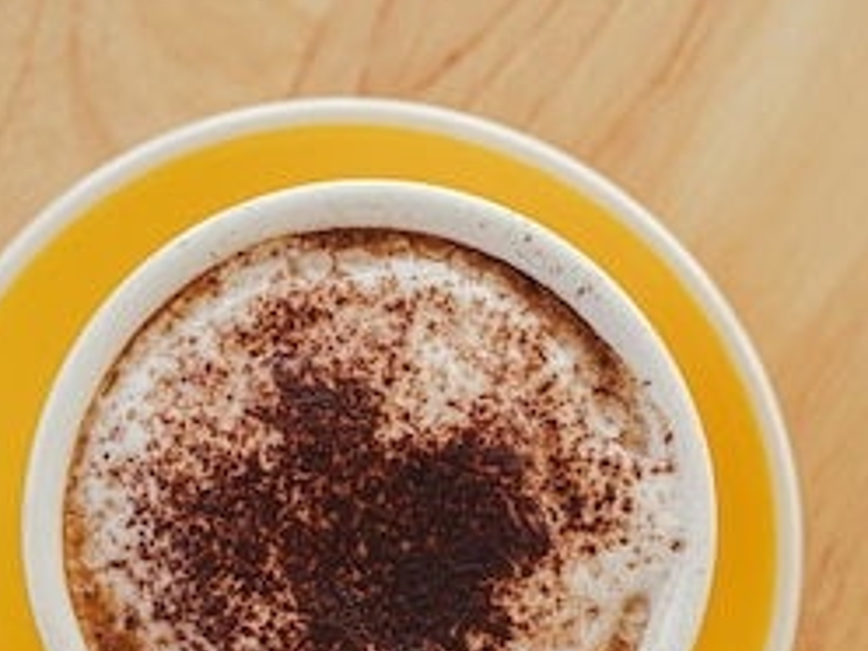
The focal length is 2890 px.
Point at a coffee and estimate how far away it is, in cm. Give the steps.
Location: (369, 523)
Edges: (68, 516), (684, 537)
Span in pixels = √((684 − 68)² + (537 − 516)²) = 616 px
Physical span ≈ 9.2 cm
Depth = focal length × physical span / span in pixels = 2890 × 9.2 / 616 = 43.2 cm
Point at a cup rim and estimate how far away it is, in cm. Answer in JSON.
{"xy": [400, 215], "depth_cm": 43.4}
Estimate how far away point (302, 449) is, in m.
0.429
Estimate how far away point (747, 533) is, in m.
0.462
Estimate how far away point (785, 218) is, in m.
0.485
